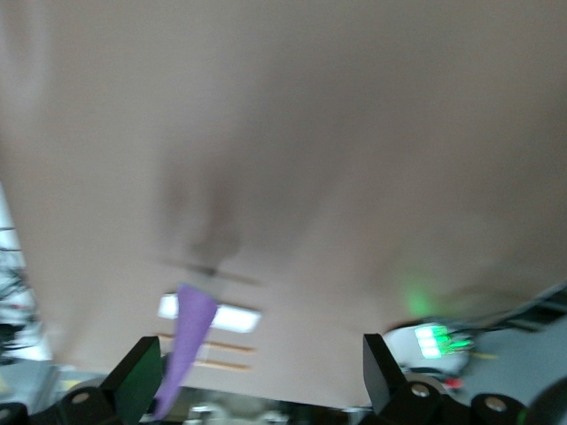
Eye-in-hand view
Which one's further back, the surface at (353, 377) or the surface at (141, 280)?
the surface at (353, 377)

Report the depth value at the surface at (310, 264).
71.4 cm

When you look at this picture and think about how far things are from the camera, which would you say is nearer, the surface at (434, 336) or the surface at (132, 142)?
the surface at (132, 142)

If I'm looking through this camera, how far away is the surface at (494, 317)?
85.5 cm

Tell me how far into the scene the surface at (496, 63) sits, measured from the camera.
45.6 cm

